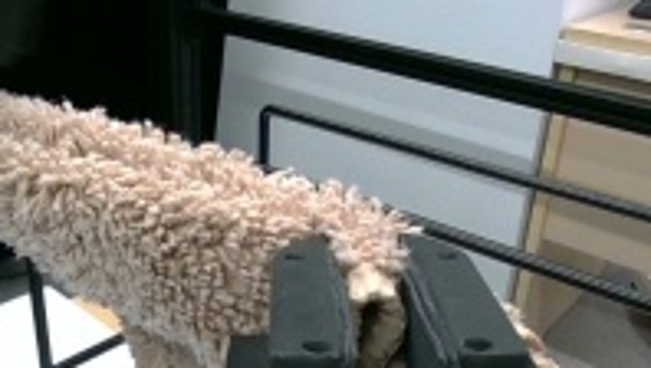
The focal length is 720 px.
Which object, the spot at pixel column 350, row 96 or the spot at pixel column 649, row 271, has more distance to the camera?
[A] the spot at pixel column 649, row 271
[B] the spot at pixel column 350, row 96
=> [B] the spot at pixel column 350, row 96
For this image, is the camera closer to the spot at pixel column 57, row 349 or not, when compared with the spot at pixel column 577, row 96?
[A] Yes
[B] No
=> [A] Yes
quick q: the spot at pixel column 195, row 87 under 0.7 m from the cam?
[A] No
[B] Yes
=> [A] No
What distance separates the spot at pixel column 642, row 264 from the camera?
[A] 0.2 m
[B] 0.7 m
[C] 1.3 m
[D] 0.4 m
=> [C] 1.3 m
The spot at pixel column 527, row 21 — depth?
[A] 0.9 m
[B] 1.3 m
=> [B] 1.3 m
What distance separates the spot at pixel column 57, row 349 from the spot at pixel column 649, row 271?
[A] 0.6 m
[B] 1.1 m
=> [B] 1.1 m
